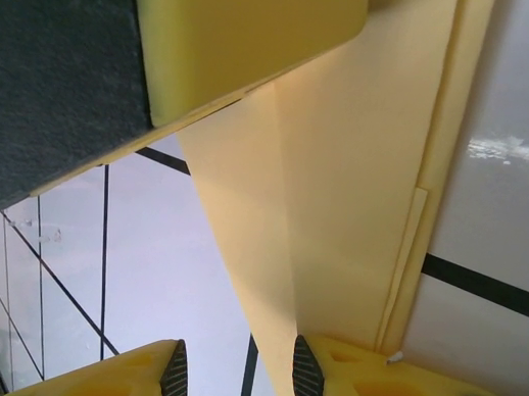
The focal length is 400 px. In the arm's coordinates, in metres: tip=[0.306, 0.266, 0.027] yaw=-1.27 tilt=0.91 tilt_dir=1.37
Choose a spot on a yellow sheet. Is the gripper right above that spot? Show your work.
Yellow sheet: pixel (308, 172)
Going straight down, the gripper lands at: (291, 338)
Error right in the picture ≈ 0.008 m
Error up in the picture ≈ 0.043 m
Picture right, in the arm's axes = (cos(yaw), sin(yaw)) = (cos(-1.27), sin(-1.27)) = (0.296, -0.955)
Picture up, in the arm's axes = (-sin(yaw), cos(yaw)) = (0.955, 0.296)
Move = error right * picture right + error up * picture up = 0.008 * (0.296, -0.955) + 0.043 * (0.955, 0.296) = (0.043, 0.005) m
New position = tip + move = (0.306, 0.266) + (0.043, 0.005) = (0.349, 0.271) m
Distance to move = sqrt(0.043^2 + 0.005^2) = 0.043 m
Lined up (within 0.02 m)? 0.043 >= 0.02, so no
